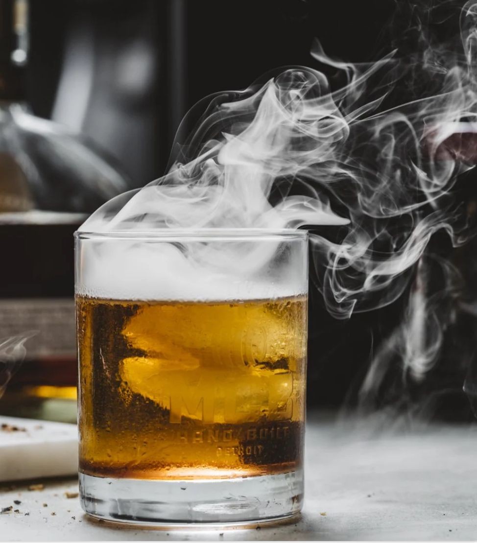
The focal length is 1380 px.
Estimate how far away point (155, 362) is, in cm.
48.2
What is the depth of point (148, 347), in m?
0.483
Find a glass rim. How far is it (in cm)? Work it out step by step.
Pixel: (197, 233)
Endpoints: (73, 234), (308, 233)
Apparent span = sqrt((308 - 73)^2 + (234 - 233)^2) = 235 px
Real span: about 8.3 cm
Distance from the camera = focal length * real span / apparent span = 1380 * 8.3 / 235 = 48.7 cm
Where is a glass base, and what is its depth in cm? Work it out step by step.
Pixel: (193, 499)
Endpoints: (81, 501), (302, 499)
Apparent span = sqrt((302 - 81)^2 + (501 - 499)^2) = 221 px
Real span: about 7.8 cm
Distance from the camera = focal length * real span / apparent span = 1380 * 7.8 / 221 = 48.7 cm
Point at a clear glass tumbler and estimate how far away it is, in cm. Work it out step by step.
Pixel: (192, 374)
Endpoints: (190, 522), (194, 231)
Apparent span = sqrt((194 - 190)^2 + (522 - 231)^2) = 291 px
Real span: about 10.3 cm
Distance from the camera = focal length * real span / apparent span = 1380 * 10.3 / 291 = 48.8 cm
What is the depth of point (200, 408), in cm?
48.2
